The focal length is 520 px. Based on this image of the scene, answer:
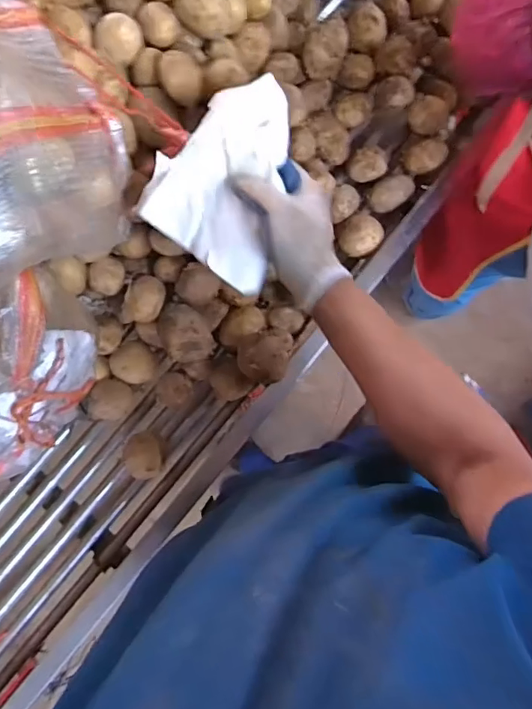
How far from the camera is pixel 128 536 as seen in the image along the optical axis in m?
0.72

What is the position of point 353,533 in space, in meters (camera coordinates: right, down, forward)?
(0.059, 0.121, 0.354)

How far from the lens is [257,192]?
492mm

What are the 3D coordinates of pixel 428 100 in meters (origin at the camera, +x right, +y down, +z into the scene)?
(0.229, -0.357, 0.734)

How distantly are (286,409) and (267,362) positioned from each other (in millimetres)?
801

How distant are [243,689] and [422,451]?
27.7cm

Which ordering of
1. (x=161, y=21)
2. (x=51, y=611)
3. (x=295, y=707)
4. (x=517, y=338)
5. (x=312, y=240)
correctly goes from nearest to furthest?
(x=295, y=707)
(x=312, y=240)
(x=161, y=21)
(x=51, y=611)
(x=517, y=338)

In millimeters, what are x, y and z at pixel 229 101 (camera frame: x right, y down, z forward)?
(-37, -255, 528)

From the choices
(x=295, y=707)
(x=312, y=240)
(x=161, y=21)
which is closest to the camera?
(x=295, y=707)

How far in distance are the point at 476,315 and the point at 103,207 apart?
1264 millimetres

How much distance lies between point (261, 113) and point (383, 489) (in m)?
0.39

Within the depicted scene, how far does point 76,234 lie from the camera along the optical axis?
53.5 centimetres

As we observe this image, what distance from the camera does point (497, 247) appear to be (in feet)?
2.57

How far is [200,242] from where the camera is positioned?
538 mm

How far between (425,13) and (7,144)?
63.8cm

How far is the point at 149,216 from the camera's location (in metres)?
0.55

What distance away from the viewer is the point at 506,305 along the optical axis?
59.16 inches

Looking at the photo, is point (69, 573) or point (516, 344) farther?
point (516, 344)

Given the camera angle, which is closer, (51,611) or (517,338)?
(51,611)

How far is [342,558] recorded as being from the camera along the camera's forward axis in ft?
1.06

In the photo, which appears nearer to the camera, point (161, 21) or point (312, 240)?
point (312, 240)

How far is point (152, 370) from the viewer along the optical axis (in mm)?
714

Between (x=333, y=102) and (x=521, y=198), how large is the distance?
0.30m
